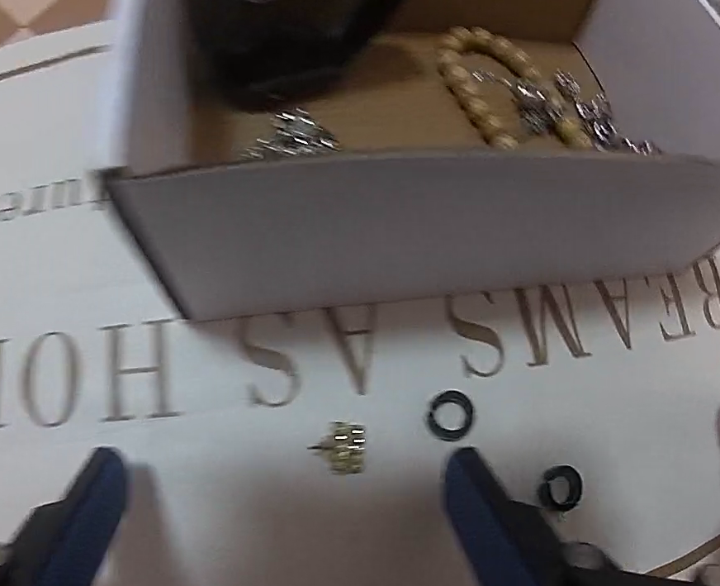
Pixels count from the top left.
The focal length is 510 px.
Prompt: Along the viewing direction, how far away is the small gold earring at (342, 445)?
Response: 0.128 meters

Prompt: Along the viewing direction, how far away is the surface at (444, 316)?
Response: 0.145 meters

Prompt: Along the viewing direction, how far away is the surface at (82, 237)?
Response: 0.141 meters

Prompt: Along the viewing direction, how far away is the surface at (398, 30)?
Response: 0.185 meters

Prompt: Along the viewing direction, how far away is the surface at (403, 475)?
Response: 0.127 meters

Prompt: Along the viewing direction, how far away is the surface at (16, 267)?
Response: 0.135 meters

